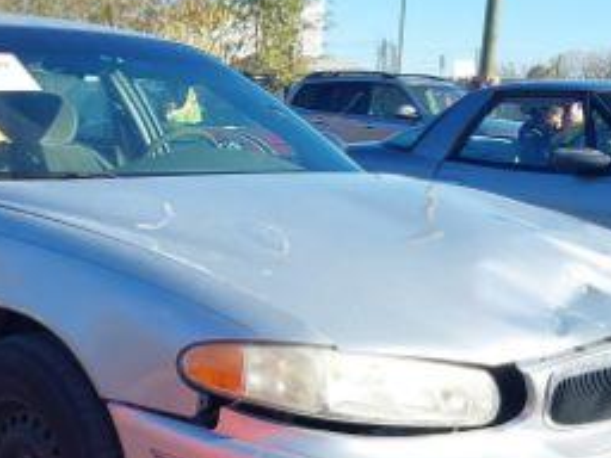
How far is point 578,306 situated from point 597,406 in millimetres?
250

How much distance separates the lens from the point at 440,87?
45.3 feet

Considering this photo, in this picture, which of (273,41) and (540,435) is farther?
(273,41)

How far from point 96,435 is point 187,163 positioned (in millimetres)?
1275

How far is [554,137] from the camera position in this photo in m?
6.58

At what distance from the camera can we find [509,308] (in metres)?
2.80

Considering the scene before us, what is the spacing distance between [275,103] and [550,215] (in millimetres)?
1111

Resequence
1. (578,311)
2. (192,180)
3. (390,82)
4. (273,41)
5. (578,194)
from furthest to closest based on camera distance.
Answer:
1. (273,41)
2. (390,82)
3. (578,194)
4. (192,180)
5. (578,311)

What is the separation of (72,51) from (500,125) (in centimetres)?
340

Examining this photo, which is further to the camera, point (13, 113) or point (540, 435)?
point (13, 113)

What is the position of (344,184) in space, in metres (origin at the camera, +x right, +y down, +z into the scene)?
(0.12, -0.13, 3.76)

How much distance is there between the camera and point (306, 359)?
8.07 ft

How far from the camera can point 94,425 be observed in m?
2.63

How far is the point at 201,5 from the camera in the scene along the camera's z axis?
25071 millimetres

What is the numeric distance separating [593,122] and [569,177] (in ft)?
1.04

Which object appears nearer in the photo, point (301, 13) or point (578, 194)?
point (578, 194)

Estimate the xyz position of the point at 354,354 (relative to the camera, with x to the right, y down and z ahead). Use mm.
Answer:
(98, 254, 2474)

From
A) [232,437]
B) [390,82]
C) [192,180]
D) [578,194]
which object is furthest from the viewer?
[390,82]

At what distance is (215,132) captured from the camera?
3.97 metres

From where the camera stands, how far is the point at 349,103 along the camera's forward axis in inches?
528

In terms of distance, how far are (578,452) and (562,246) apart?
2.47ft

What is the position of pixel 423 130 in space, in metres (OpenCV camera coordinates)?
(0.67, -0.56, 7.06)

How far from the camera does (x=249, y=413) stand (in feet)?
8.10
